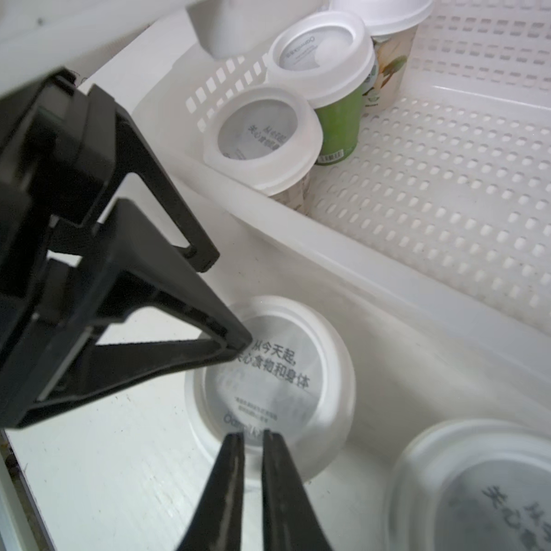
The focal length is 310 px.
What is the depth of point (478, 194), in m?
0.217
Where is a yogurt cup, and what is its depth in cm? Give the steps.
Location: (263, 134)
Edge pixels: (217, 111), (315, 161)
Size in the image = sqrt((315 - 217)^2 + (161 - 111)^2) = 110 px
Physical size: about 7.1 cm
Distance from the camera = focal length * physical size / size in the image = 310 * 7.1 / 110 = 20.0 cm
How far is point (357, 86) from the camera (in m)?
0.206
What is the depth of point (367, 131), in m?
0.275
